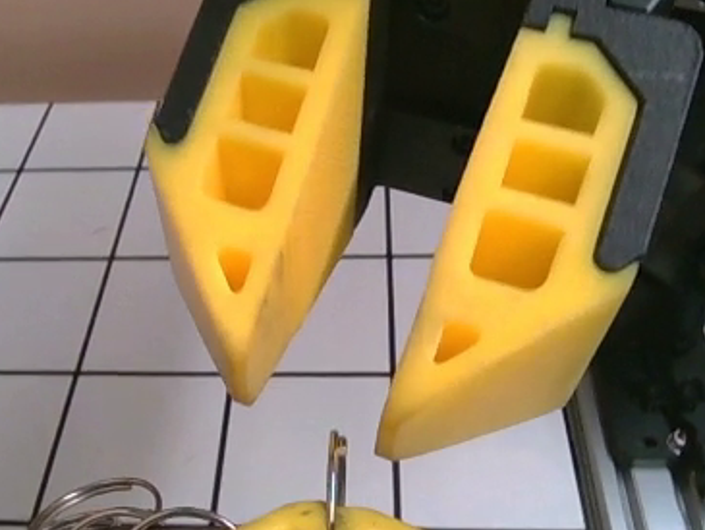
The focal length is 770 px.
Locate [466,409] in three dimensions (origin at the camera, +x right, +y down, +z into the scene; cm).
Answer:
(1.6, 2.0, 10.7)

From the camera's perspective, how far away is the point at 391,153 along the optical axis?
0.169m

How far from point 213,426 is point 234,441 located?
0.057ft

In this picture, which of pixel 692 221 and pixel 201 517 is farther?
pixel 201 517

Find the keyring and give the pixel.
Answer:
[333, 467]

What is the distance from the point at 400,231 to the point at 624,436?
0.210m

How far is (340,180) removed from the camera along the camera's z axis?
0.133 metres

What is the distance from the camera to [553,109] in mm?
118

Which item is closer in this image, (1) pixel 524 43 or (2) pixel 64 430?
(1) pixel 524 43

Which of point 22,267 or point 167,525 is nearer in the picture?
point 167,525

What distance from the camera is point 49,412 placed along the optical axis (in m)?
0.457

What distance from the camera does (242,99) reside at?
11.8 centimetres

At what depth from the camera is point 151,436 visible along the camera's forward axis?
0.446 metres

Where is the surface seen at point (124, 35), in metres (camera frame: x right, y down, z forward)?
(-0.212, -0.213, 0.701)

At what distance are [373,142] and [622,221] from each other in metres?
0.065

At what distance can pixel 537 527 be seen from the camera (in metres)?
0.406

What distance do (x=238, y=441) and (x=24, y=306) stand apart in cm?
19.1

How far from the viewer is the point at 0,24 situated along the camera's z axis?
69.5 centimetres
